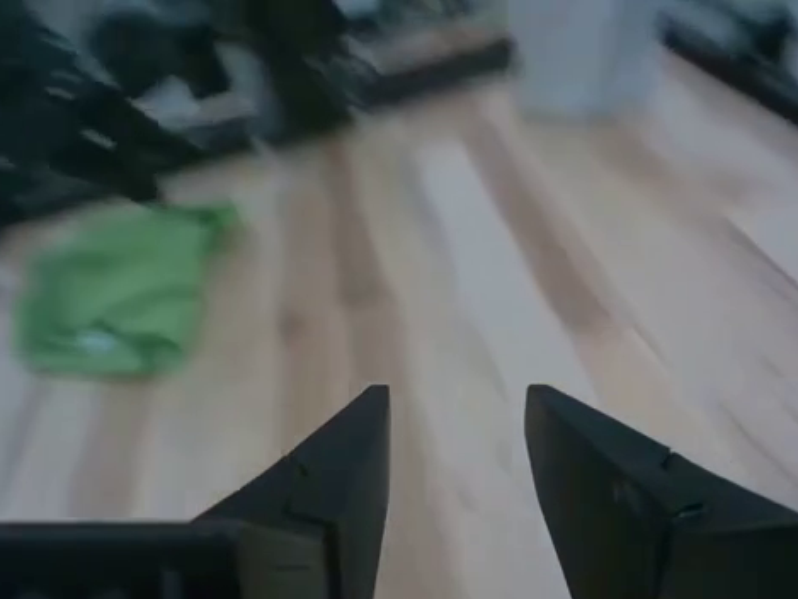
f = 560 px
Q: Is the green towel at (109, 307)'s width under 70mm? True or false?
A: False
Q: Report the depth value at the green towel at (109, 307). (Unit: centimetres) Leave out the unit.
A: 39.9
